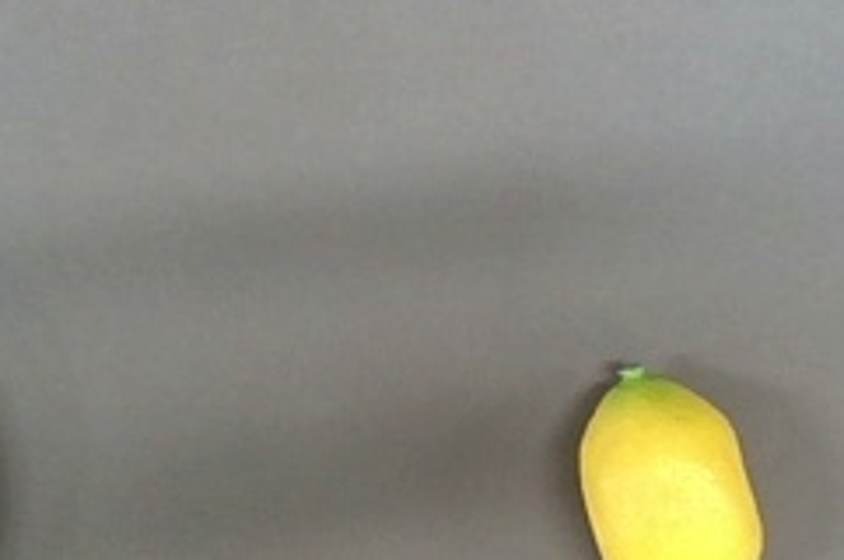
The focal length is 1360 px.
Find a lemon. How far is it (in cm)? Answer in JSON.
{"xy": [660, 453], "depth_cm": 45.8}
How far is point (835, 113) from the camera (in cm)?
49.3
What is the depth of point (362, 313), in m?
0.512
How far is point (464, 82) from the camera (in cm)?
49.9
